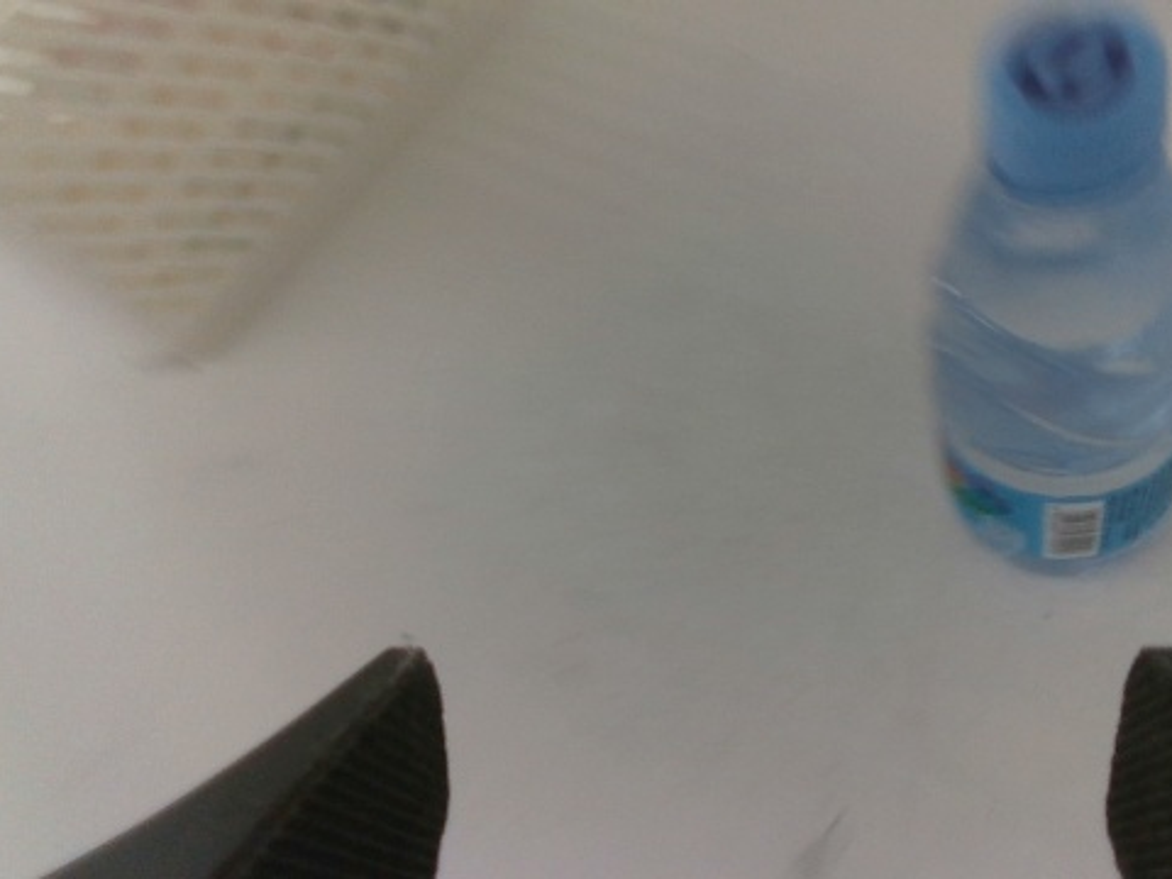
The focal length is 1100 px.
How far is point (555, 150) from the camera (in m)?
0.452
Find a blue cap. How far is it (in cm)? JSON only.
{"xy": [1075, 62], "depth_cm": 18.9}
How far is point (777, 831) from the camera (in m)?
0.303
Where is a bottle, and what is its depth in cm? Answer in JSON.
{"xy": [1070, 318], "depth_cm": 22.2}
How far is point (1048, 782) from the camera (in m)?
0.293
